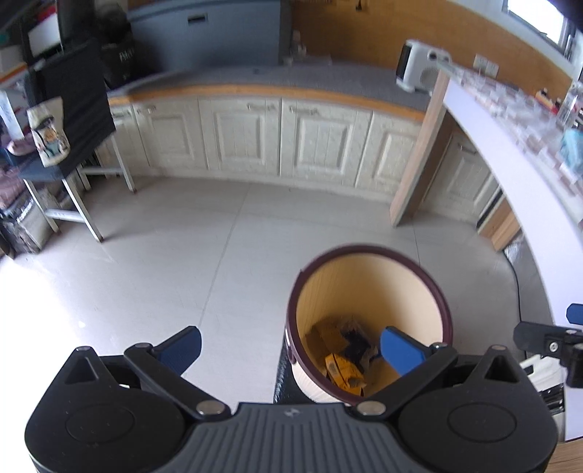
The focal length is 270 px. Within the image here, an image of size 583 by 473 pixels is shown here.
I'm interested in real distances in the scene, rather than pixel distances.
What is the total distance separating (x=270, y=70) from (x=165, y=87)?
0.452 metres

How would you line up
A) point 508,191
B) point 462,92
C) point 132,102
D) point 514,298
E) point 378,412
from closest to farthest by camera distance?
point 378,412 < point 508,191 < point 462,92 < point 132,102 < point 514,298

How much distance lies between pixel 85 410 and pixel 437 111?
1.044 m

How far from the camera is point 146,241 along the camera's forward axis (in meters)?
1.062

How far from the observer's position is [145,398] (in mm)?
60

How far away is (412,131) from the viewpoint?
0.926m

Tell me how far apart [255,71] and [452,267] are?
1209mm

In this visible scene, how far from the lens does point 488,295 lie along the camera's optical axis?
3.268ft

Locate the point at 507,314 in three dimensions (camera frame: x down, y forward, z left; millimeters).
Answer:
(228, 942, -994)

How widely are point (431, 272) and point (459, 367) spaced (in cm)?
111.2

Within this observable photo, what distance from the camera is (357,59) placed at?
45.01 inches

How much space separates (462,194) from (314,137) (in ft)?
2.531

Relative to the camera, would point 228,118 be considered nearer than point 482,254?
Yes

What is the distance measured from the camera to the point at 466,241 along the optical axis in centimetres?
117.0

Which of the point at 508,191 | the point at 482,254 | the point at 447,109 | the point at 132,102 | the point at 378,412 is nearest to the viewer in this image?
the point at 378,412

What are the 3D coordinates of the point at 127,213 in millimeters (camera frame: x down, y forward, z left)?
(-259, 1155, 817)

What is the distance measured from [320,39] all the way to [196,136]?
86.0cm

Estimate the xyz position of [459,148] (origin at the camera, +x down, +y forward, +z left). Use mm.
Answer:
(-495, 916, -712)

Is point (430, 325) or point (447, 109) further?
point (447, 109)

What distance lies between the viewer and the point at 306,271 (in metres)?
0.398

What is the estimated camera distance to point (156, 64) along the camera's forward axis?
0.936 metres

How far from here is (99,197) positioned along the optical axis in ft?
4.022

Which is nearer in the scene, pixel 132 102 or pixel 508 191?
pixel 508 191
